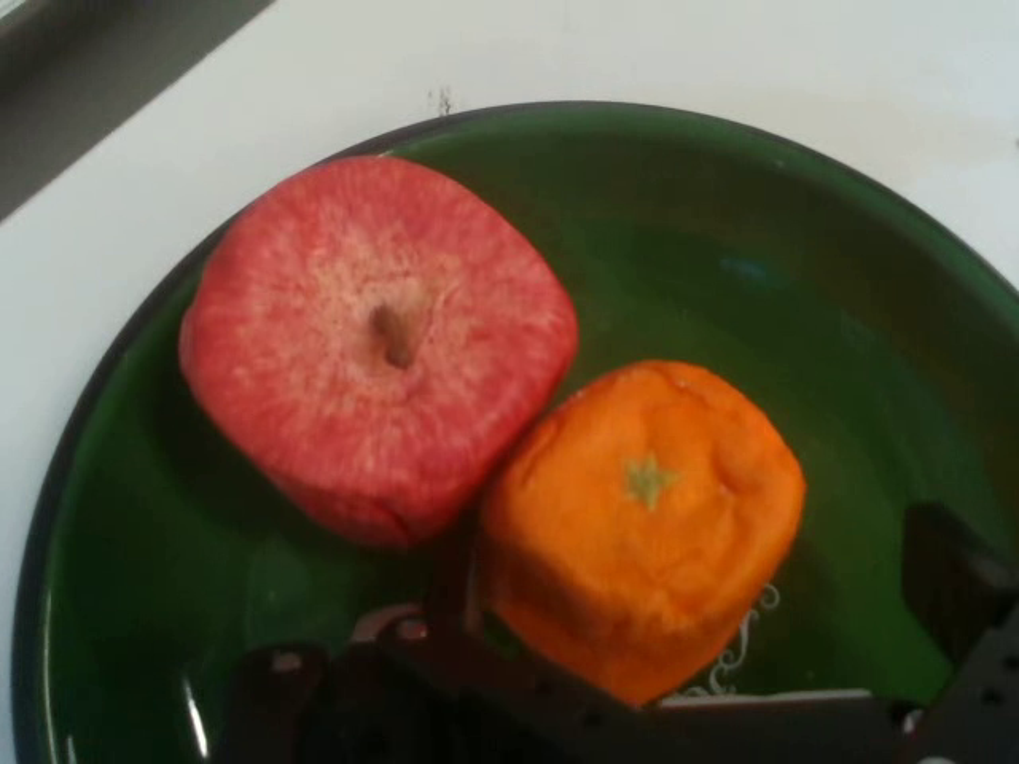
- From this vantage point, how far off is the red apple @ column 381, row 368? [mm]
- Approximately 170mm
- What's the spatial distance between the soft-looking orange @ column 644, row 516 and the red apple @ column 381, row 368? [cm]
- Approximately 5.3cm
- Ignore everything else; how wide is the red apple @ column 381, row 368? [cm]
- Approximately 6.5cm
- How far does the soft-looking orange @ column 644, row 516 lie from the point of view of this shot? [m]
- Approximately 0.168m
